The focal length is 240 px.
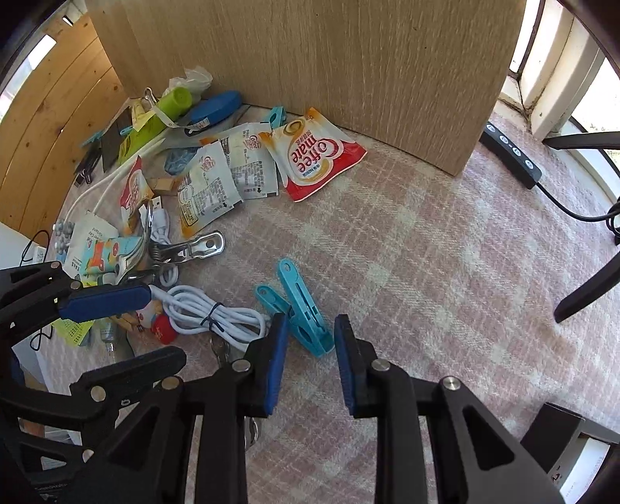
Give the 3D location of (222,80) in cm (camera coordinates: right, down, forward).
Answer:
(-8.3, -16.8, 16.7)

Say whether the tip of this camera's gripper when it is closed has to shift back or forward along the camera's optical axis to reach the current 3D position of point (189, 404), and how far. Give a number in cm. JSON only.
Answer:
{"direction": "back", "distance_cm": 7.0}

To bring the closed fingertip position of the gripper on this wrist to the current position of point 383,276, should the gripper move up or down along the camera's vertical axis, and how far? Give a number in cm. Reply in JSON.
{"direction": "up", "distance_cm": 2.6}

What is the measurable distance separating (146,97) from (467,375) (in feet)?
1.335

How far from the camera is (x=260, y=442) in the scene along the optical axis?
12.2 cm

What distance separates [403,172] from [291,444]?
0.633ft

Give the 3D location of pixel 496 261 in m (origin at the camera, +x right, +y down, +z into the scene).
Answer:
(0.119, 0.002, 0.119)

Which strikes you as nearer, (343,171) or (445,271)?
(445,271)

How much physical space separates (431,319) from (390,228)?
5.9 cm

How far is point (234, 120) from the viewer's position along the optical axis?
0.580 ft

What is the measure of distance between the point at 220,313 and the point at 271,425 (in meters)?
0.080

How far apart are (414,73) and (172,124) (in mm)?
198

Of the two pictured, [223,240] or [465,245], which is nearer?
[465,245]

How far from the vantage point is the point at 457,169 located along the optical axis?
0.129 metres

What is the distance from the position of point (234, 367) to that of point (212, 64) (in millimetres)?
237

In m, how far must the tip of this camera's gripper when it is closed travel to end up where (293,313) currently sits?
0.012

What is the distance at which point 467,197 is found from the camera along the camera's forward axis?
0.432ft

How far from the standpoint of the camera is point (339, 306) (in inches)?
5.26

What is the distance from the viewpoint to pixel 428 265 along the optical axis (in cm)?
12.8

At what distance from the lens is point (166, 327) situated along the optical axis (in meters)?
0.139

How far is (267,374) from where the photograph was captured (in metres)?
0.075

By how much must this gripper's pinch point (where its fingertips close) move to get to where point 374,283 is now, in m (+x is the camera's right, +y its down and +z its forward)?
(0.035, -0.022, 0.003)

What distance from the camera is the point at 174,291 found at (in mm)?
138

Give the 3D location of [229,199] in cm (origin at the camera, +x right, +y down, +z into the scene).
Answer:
(-5.5, -3.9, 15.2)
